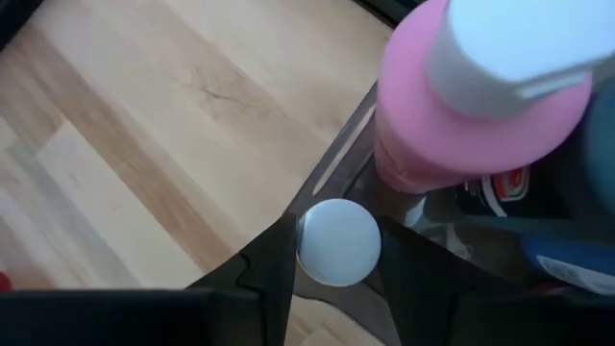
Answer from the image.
viewer distance to the small white-capped bottle ... 98 millimetres
